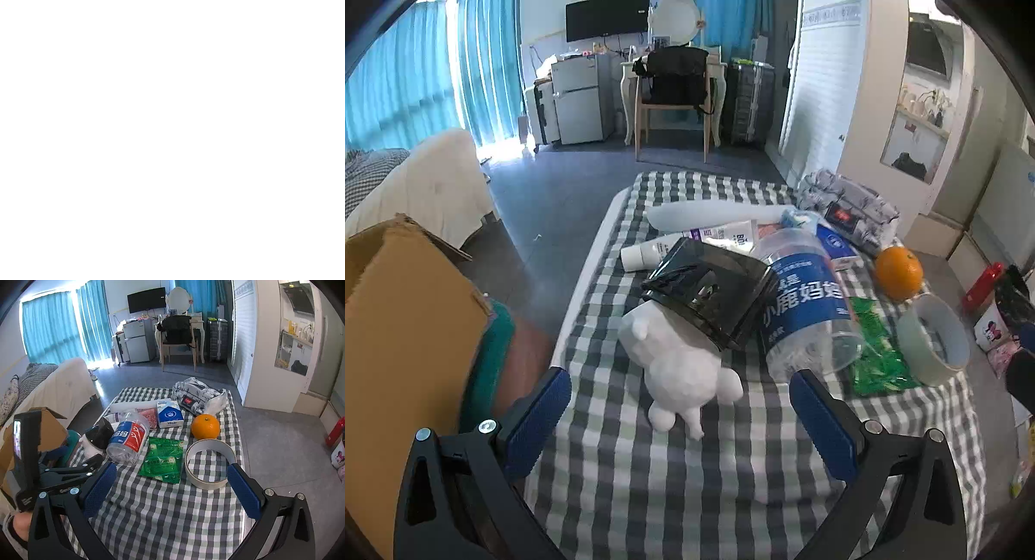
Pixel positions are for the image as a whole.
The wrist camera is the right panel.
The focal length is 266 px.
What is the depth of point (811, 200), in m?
0.258
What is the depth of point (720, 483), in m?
0.111
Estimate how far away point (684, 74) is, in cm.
105.2
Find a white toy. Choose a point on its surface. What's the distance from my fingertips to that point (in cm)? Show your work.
Where the fingertips would meet: pixel (678, 363), depth: about 13.1 cm
White toy: pixel (677, 366), depth: about 12.2 cm
Ahead = object depth - fingertip depth = 12.2 - 13.1 = -0.9 cm
Right of the fingertips: about -0.1 cm
Down from the fingertips: about -0.1 cm
Distance = sqrt(ahead^2 + right^2 + down^2) = sqrt((-0.9)^2 + (-0.1)^2 + (-0.1)^2) = 0.9 cm
